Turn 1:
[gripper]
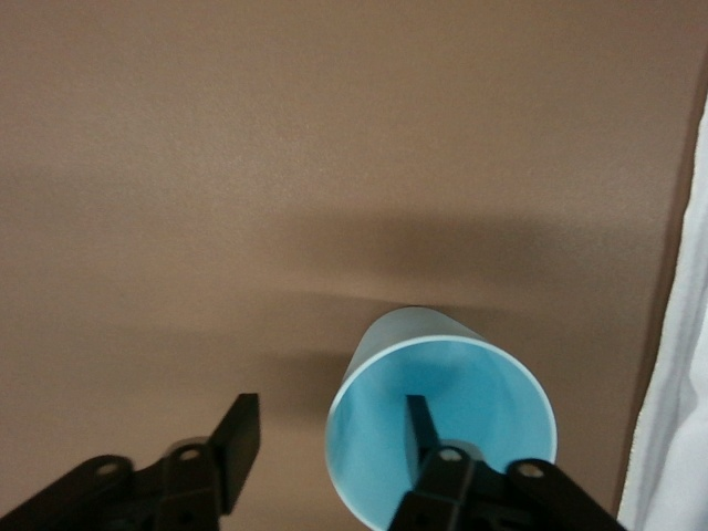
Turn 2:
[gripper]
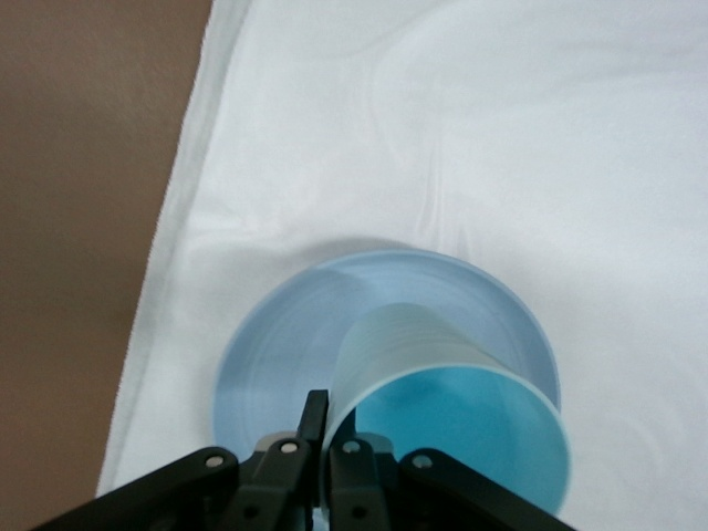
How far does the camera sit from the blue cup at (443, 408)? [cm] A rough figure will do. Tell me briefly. It's roughly 20 cm from the lens.
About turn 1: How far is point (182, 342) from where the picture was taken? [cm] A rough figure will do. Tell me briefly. About 22 cm from the camera.
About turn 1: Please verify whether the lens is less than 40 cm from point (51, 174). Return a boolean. True
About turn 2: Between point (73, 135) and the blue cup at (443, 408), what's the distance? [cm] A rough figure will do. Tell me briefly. They're about 23 cm apart.
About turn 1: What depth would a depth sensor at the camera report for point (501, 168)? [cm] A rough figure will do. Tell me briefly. 21 cm, roughly.
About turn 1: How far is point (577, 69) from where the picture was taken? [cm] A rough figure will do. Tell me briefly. About 20 cm.
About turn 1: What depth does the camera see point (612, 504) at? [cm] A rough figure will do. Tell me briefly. 23 cm from the camera.
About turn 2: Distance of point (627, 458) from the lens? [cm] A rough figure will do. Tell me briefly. Approximately 29 cm.
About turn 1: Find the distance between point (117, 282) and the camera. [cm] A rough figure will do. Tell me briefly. 22 cm or so.
